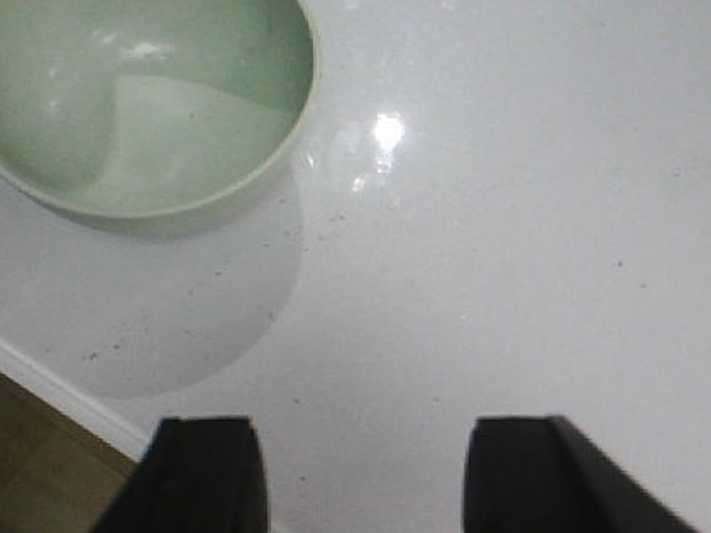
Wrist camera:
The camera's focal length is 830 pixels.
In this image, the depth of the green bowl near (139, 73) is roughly 0.36 m.
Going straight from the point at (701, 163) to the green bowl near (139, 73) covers 0.25 m.
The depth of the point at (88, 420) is 0.31 m.
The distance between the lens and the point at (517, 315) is 0.34 m.
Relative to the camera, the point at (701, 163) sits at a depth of 0.37 m.
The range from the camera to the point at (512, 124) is 0.38 m.
